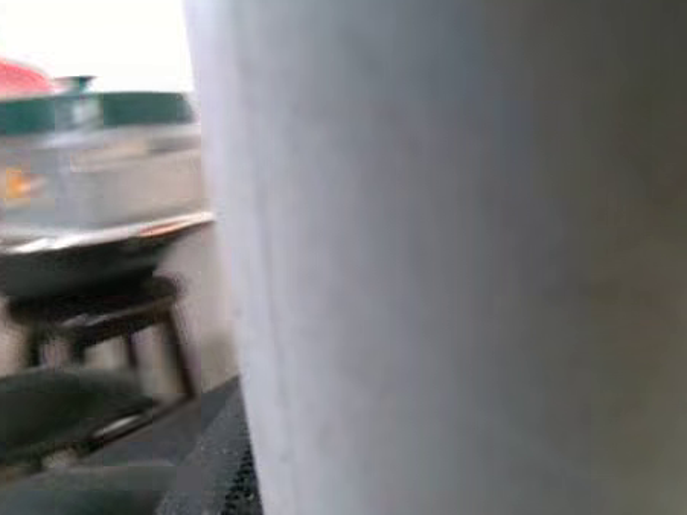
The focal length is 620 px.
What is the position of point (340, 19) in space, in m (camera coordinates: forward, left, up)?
(0.046, 0.000, 0.018)

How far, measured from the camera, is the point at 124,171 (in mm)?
900

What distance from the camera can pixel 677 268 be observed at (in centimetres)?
4.7

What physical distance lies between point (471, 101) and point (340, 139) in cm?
1.1

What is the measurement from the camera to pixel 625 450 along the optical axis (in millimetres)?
53

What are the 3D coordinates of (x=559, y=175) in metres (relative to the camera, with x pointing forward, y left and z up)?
(0.045, -0.016, 0.006)

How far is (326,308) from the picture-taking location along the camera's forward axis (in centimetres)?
5.5

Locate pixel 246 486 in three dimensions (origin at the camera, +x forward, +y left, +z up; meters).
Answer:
(0.073, 0.011, -0.027)

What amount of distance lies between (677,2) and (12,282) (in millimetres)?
988

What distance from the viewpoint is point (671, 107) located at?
0.043 meters

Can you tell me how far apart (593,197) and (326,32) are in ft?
0.078

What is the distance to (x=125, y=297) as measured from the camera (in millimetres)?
931

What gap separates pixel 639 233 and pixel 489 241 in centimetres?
1.1

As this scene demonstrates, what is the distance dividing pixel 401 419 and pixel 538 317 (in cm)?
1.6

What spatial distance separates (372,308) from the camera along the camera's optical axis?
0.175ft

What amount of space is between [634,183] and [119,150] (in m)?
0.931

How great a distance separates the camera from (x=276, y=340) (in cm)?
6.0

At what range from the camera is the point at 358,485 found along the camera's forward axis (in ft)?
0.200
